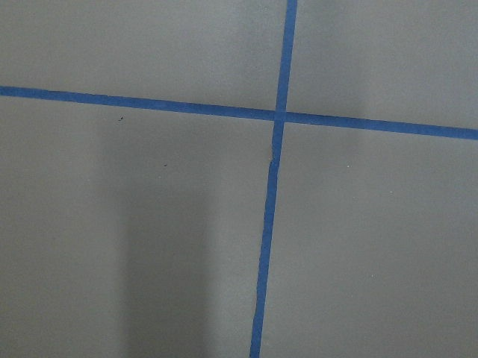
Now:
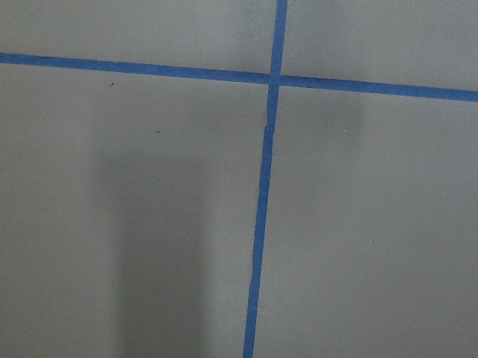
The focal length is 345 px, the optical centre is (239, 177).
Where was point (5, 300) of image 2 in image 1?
[14, 327]
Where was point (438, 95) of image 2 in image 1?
[439, 133]
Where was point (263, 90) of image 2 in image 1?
[268, 126]
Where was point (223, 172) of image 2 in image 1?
[229, 205]
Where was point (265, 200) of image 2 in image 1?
[269, 233]
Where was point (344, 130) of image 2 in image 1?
[347, 166]
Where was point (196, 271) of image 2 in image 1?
[201, 301]
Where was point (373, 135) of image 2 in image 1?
[376, 171]
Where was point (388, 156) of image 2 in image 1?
[390, 191]
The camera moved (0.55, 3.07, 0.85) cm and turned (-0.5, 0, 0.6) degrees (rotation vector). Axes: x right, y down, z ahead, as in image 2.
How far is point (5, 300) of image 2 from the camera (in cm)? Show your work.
Match in image 1: (14, 327)
Lens distortion: small
Corrected for the turn = (14, 327) rotated by (0.5, 0, -0.6) degrees = (16, 326)
Parallax in y = 326 - 300 = 26 px
Pixels from centre = 326 - 177 = 149 px
Depth = (focal length * move down - pixels from centre * move ahead) / parallax = (345 * 3.07 - 149 * 0.85) / 26 = (1059.15 - 126.65) / 26 = 932.5 / 26 = 35.9 cm
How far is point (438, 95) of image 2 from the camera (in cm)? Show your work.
Match in image 1: (439, 133)
Lens distortion: small
Corrected for the turn = (439, 133) rotated by (0.5, 0, -0.6) degrees = (439, 128)
Parallax in y = 128 - 95 = 33 px
Pixels from centre = 128 - 177 = -49 px
Depth = (focal length * move down - pixels from centre * move ahead) / parallax = (345 * 3.07 - (-49) * 0.85) / 33 = (1059.15 - (-41.65)) / 33 = 1100.8 / 33 = 33.4 cm
